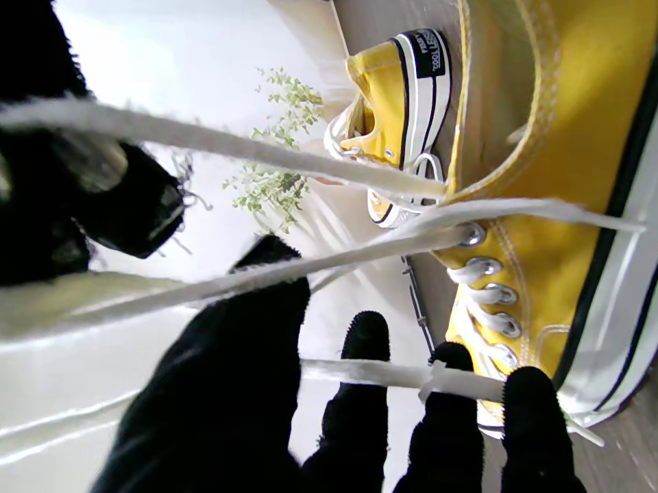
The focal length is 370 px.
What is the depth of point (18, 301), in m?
0.06
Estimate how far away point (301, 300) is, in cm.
7.9
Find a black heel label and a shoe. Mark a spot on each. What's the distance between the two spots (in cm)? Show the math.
Black heel label: at (422, 48), depth ≈ 23.3 cm
Shoe: at (382, 132), depth ≈ 26.8 cm
Gap across the image ≈ 4.5 cm
Depth gap = 26.8 - 23.3 = 3.5 cm
Straight-line distance = √(gap across the image² + depth gap²) = √(4.5² + 3.5²) = 5.7 cm
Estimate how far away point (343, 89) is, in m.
0.58
